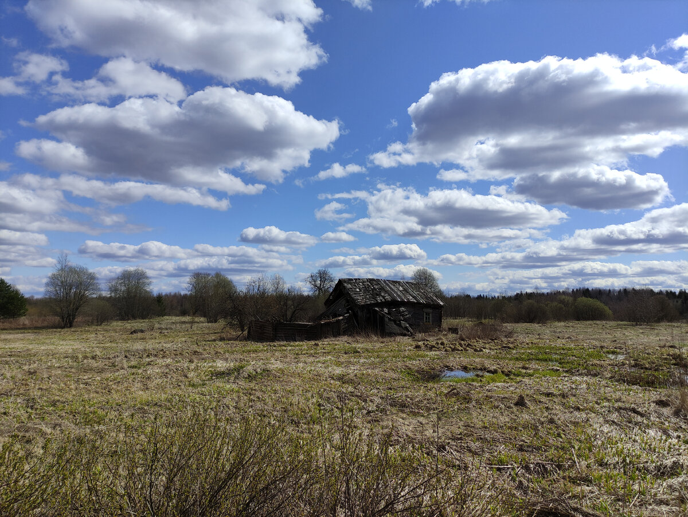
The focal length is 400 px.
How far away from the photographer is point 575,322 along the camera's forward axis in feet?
142

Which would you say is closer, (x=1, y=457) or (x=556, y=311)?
(x=1, y=457)

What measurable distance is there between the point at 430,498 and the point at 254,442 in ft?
5.37

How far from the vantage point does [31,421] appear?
7293mm

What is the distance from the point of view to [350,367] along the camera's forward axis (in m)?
13.4

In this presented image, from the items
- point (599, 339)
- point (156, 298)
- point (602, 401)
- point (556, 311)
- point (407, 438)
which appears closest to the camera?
point (407, 438)

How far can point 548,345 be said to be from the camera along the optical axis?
20094mm

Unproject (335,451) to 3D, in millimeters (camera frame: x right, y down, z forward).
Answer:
(-96, 2232, 4633)

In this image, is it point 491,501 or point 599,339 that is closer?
point 491,501

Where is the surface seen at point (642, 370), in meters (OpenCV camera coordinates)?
(8.94, 3.35, 11.98)

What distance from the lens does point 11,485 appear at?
323cm

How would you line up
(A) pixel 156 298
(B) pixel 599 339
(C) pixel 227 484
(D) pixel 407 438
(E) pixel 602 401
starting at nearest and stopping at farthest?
(C) pixel 227 484 < (D) pixel 407 438 < (E) pixel 602 401 < (B) pixel 599 339 < (A) pixel 156 298

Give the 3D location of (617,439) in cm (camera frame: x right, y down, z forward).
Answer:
(413, 274, 605)

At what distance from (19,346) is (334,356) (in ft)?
65.7

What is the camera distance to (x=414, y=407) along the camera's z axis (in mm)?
8086

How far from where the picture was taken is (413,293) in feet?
108

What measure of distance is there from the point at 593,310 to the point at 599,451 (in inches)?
2087

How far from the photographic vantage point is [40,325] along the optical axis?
49500 mm

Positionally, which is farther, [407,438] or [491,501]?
[407,438]

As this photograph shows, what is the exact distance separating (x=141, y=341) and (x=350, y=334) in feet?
43.3

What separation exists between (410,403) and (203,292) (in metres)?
60.2

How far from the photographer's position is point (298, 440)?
3.85m

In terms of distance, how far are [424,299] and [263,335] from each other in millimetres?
14178
